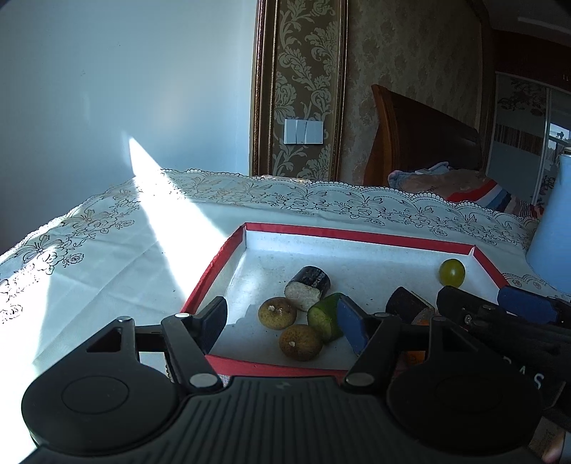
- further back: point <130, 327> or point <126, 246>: point <126, 246>
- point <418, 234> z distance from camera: 395 millimetres
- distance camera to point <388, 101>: 1067 millimetres
